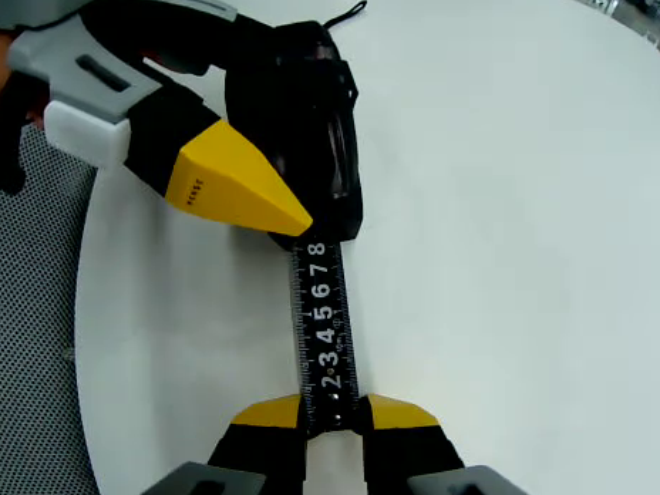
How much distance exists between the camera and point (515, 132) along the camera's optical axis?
16.8 centimetres

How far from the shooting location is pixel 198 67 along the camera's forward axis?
0.132 m

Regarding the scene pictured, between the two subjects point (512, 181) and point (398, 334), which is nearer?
point (398, 334)

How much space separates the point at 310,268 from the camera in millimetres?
127

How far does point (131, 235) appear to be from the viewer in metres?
0.166

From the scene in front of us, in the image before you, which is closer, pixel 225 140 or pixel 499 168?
pixel 225 140

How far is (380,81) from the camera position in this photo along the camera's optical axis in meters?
0.190

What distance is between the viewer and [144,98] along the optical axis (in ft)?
0.230

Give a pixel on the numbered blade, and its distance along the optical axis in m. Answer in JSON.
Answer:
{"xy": [326, 316], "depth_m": 0.122}

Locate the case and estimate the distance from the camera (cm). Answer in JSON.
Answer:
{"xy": [305, 118], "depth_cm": 9.3}

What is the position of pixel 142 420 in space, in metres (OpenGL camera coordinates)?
(-0.107, -0.097, -0.125)

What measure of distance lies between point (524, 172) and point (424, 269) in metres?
0.096

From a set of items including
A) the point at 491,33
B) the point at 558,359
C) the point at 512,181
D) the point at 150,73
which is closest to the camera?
the point at 150,73

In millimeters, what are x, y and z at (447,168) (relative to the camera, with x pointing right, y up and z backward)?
(68, 46, -161)

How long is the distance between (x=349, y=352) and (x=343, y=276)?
3.2 centimetres

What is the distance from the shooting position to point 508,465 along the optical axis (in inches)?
4.01

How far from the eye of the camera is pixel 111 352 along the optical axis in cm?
14.0

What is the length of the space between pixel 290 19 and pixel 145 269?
267mm

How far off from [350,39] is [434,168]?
0.497ft
